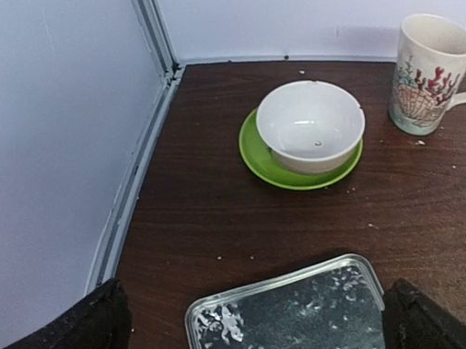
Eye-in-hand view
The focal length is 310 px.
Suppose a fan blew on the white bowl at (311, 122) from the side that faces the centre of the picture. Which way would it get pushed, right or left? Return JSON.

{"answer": "right"}

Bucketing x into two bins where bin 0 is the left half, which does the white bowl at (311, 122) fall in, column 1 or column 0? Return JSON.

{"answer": "column 1"}

